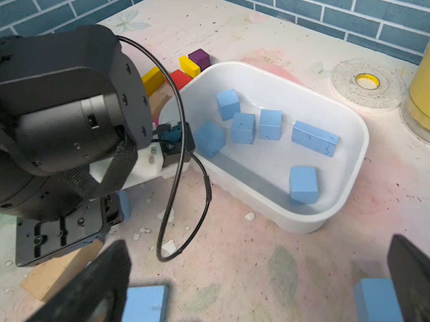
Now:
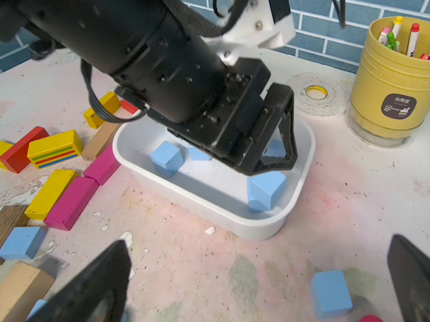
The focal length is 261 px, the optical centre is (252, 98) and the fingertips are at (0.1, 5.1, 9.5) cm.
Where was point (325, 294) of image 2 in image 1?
[373, 302]
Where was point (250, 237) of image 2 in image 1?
[291, 229]
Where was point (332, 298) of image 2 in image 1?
[381, 308]
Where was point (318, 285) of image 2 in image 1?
[365, 292]
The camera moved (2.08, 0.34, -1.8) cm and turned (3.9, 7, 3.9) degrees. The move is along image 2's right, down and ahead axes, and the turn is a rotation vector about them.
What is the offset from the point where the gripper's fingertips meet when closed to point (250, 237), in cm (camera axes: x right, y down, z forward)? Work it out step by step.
Same point in image 1: (291, 229)
Lens distortion: small
Corrected for the turn = (291, 229) rotated by (-3.9, -7, -3.9) degrees = (269, 248)
Shift in x = 269 - 250 = 19 px
Pixels from centre = 269 - 252 = 17 px
Depth = (focal length × move right - pixels from centre × move ahead) / shift = (261 × 2.08 - 17 × (-1.8)) / 19 = (542.88 - (-30.6)) / 19 = 573.48 / 19 = 30.2 cm
Right of the camera ≈ -0.3 cm
Down from the camera ≈ 14.9 cm
From the fingertips = (right, down, depth) - fingertips = (-0.3, 14.9, 30.2) - (0.1, 5.1, 9.5) = (-0.4, 9.8, 20.7) cm
Between the fingers? no
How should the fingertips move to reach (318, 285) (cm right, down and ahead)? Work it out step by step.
Same point in image 1: (365, 292)
Lens distortion: small
Corrected for the turn = (365, 292) rotated by (-3.9, -7, -3.9) degrees = (347, 303)
Shift in x = 347 - 318 = 29 px
Pixels from centre = 347 - 252 = 95 px
Depth = (focal length × move right - pixels from centre × move ahead) / shift = (261 × 2.08 - 95 × (-1.8)) / 29 = (542.88 - (-171)) / 29 = 713.88 / 29 = 24.6 cm
Right of the camera ≈ 6.2 cm
Down from the camera ≈ 16.4 cm
From the fingertips = (right, down, depth) - fingertips = (6.2, 16.4, 24.6) - (0.1, 5.1, 9.5) = (6.1, 11.3, 15.1) cm
Between the fingers? no
